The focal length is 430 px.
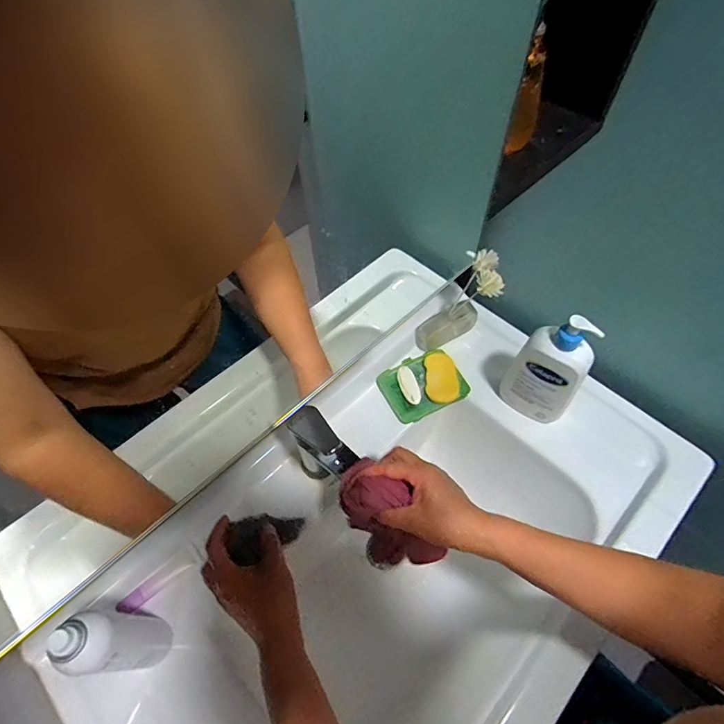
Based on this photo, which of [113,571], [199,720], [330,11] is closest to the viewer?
[199,720]

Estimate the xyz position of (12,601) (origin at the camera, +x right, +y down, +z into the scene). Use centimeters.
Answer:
(-43.8, 30.0, 54.6)

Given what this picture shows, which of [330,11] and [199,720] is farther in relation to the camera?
[330,11]

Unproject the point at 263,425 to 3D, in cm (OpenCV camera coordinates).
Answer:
(-16.4, 10.6, 72.6)

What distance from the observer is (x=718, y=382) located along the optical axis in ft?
1.84

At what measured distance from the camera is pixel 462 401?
2.338ft

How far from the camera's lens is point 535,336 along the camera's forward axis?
575 mm

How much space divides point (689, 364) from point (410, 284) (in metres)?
0.46

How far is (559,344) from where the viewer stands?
0.55 m

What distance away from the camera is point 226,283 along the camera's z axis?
2.276 ft

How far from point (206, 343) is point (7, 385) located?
0.28 metres

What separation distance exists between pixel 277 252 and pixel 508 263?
1.237 ft

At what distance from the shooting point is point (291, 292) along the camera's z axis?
0.76 meters

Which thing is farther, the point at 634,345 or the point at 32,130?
the point at 634,345

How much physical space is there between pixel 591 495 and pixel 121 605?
2.131 ft

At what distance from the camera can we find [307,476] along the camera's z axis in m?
0.72

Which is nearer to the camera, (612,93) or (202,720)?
(612,93)

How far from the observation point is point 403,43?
62.1cm

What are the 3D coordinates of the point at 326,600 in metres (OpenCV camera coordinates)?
(-0.053, 0.355, 0.640)

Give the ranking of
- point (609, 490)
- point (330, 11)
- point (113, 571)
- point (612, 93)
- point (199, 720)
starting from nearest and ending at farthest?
point (612, 93) → point (199, 720) → point (113, 571) → point (609, 490) → point (330, 11)

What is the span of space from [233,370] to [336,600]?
15.26 inches

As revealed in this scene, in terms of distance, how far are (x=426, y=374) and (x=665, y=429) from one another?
1.197 feet

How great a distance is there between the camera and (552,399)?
2.011 ft
